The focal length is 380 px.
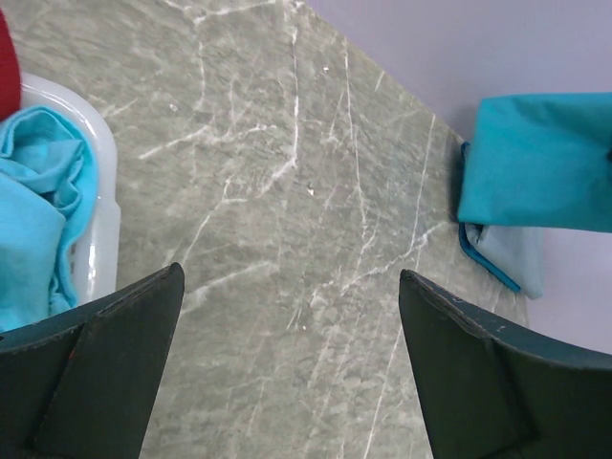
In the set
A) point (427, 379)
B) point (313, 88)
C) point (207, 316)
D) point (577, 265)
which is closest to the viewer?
point (427, 379)

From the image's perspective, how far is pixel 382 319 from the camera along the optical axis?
18.76 inches

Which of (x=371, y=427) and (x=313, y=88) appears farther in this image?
(x=313, y=88)

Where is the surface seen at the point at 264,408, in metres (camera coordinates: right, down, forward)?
(-0.037, 0.163, 0.343)

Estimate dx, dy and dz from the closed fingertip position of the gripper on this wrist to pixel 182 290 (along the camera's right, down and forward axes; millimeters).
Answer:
(-46, 7, 8)

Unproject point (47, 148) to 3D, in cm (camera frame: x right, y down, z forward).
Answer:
(-13.8, -4.5, 19.8)

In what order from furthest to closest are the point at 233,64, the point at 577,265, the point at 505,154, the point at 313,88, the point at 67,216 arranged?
the point at 577,265, the point at 505,154, the point at 313,88, the point at 233,64, the point at 67,216

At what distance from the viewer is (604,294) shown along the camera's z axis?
706mm

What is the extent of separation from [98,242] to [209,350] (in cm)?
16.5

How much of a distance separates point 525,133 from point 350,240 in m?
0.340

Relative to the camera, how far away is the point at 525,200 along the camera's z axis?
555 millimetres

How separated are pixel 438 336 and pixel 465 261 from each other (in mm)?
599

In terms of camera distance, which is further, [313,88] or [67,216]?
[313,88]

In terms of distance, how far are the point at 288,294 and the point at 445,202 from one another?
38.8 cm

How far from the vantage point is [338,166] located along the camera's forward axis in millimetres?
493

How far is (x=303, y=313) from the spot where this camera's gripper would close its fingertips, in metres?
0.259

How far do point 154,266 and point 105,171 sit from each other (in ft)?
0.415

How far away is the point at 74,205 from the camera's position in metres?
0.182

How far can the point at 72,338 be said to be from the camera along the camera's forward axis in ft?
0.263

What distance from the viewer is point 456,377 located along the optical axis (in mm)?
92

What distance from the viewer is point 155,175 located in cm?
33.0

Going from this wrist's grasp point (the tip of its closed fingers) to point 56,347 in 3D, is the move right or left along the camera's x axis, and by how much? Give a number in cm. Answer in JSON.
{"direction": "left", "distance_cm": 4.4}

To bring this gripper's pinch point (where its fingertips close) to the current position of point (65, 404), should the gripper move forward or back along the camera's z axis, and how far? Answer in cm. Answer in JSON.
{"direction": "back", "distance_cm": 7.2}

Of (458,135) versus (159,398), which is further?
(458,135)

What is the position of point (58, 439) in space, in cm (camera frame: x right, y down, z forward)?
(-5.1, 4.3, 7.7)

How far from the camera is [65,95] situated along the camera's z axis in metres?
0.198

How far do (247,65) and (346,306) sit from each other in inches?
11.95
